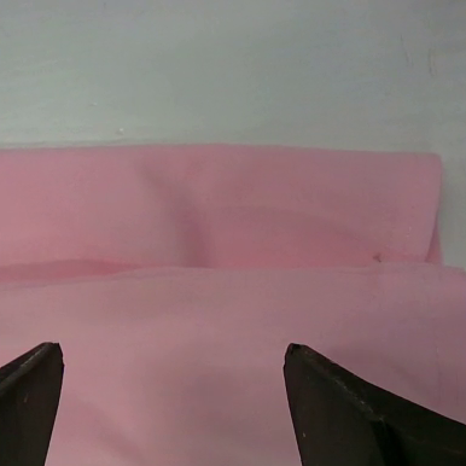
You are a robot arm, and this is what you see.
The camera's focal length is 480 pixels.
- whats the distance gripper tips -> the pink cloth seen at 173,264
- It measures 8.7 cm.
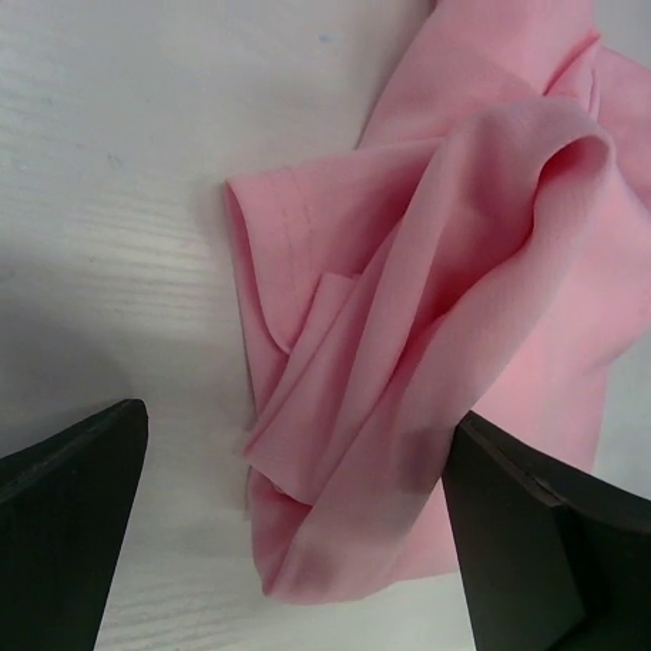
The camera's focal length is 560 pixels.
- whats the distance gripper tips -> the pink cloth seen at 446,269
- It measures 5.5 cm.
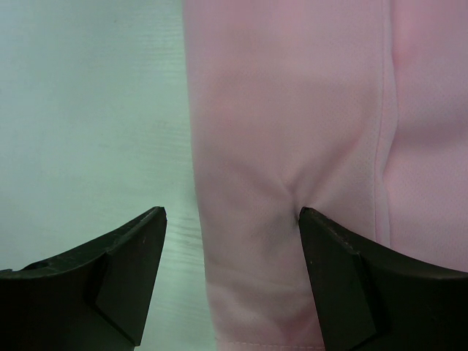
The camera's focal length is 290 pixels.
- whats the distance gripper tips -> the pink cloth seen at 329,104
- It measures 7.3 cm.
